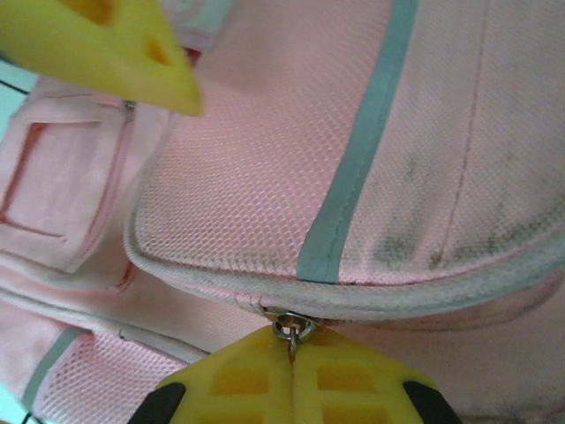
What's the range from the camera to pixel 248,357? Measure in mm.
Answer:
Approximately 73 mm
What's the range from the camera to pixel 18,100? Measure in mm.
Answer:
Approximately 336 mm
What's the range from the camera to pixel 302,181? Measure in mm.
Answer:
Approximately 91 mm
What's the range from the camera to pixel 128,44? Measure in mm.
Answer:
Approximately 72 mm
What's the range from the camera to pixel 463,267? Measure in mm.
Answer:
Approximately 64 mm
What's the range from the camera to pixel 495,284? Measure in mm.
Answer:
Approximately 62 mm
